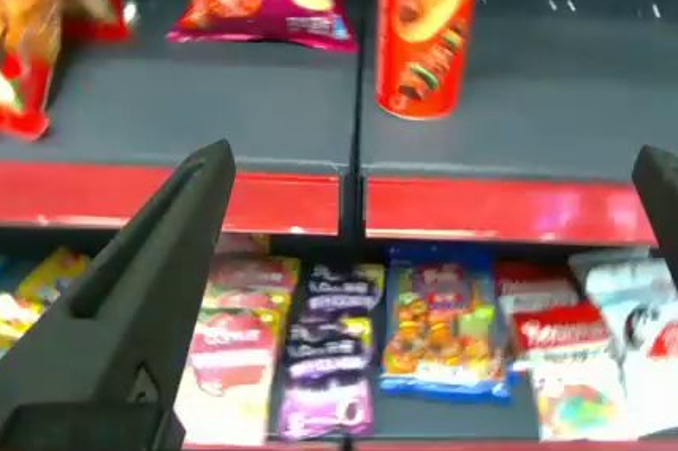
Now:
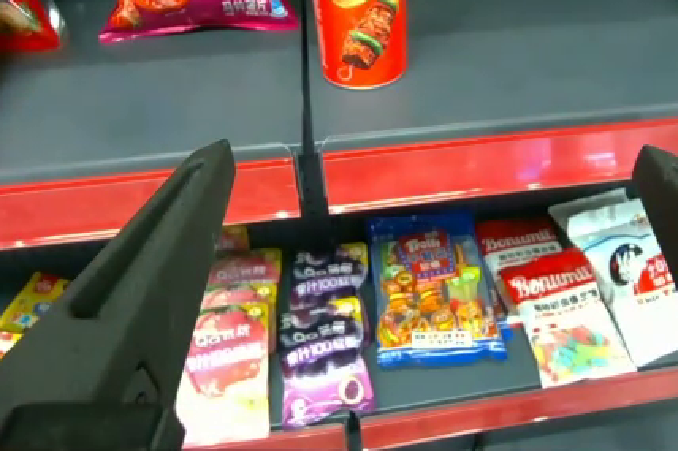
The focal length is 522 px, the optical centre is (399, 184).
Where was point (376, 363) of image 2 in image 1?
[379, 387]
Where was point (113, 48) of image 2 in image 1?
[178, 46]
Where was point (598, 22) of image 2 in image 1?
[647, 85]
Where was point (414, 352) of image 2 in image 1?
[417, 382]
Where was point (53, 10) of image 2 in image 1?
[130, 4]
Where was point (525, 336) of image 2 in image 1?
[530, 384]
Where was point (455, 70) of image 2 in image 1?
[503, 113]
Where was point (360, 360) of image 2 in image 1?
[363, 382]
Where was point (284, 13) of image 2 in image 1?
[344, 36]
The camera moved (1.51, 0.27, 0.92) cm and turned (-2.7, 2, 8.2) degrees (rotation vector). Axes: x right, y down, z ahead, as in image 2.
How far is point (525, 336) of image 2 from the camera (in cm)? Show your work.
In image 1: (530, 384)
Lens distortion: small
With the camera's turn undone = (530, 384) rotated by (2.7, -2, -8.2) degrees = (534, 336)
Shift in x = 534 - 525 = 9 px, too small to triangulate
Depth by eye ≈ 67.7 cm
